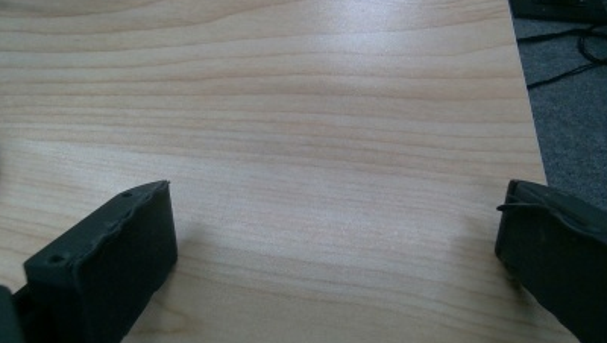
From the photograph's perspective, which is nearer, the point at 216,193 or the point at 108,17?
the point at 216,193

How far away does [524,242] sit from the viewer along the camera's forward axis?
0.073 meters

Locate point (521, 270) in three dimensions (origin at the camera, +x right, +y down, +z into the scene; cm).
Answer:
(5.0, 2.3, 7.5)

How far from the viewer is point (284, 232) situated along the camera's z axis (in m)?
0.099

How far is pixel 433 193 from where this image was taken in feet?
0.339

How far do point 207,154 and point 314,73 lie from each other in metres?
0.051

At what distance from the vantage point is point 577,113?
101.7 cm

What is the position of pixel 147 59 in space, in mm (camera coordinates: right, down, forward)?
(-62, -44, 132)

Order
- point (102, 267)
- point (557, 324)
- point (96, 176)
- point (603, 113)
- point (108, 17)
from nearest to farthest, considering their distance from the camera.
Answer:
point (102, 267), point (557, 324), point (96, 176), point (108, 17), point (603, 113)

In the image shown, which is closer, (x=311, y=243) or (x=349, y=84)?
(x=311, y=243)

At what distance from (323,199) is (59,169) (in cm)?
8.8

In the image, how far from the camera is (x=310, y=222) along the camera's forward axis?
0.100 m

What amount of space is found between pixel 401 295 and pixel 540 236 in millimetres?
37

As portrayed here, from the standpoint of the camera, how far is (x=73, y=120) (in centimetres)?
11.9

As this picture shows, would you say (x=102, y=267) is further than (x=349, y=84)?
No

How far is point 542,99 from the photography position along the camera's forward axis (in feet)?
3.429

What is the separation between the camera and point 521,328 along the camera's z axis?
85 mm

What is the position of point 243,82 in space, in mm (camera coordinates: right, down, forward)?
(-23, -34, 125)

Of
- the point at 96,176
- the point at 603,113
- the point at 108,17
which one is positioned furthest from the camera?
the point at 603,113

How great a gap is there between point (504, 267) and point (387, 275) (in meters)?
0.034

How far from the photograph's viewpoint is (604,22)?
1198 mm

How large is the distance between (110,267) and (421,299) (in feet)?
0.247

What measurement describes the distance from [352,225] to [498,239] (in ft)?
0.131
